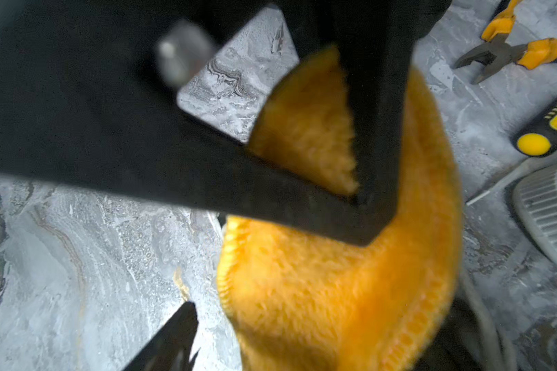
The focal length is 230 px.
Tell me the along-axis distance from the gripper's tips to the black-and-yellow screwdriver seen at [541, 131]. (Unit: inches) 4.5 inches
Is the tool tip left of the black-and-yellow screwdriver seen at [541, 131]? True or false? True
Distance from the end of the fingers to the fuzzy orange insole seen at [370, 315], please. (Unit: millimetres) 42 millimetres
